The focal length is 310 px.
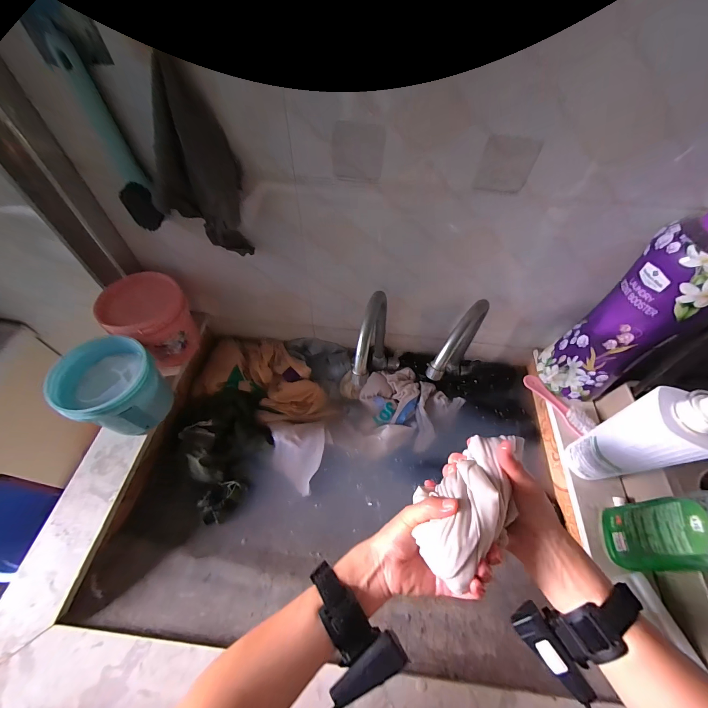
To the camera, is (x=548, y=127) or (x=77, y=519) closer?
(x=548, y=127)

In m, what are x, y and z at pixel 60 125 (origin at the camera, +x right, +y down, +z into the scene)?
(-0.377, -0.293, 0.398)

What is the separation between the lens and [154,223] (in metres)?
0.442

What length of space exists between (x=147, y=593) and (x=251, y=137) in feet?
1.959

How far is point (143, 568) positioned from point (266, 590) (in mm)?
193

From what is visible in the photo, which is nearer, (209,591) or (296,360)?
(209,591)

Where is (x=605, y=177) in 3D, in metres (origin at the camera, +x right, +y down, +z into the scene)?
(0.284, -0.199, 0.350)

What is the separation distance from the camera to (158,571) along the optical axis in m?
0.438

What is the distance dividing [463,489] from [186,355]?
19.66 inches

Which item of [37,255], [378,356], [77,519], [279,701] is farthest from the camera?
[37,255]

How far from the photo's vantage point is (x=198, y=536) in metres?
0.478

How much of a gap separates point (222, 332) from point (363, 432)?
367 mm

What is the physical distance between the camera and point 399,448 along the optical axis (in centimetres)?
58.2

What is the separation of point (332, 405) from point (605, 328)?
1.504 ft

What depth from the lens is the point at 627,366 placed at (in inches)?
18.52

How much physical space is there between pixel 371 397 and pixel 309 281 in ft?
0.825

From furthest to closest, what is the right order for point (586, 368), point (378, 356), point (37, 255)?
point (37, 255) > point (378, 356) > point (586, 368)

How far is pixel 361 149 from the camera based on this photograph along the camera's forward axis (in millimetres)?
356

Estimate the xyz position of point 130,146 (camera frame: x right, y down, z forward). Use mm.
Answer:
(-273, -254, 379)

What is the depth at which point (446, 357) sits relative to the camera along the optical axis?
42.2 centimetres

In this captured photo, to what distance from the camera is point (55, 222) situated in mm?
443

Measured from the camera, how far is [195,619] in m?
0.393

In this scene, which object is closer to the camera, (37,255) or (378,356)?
(378,356)
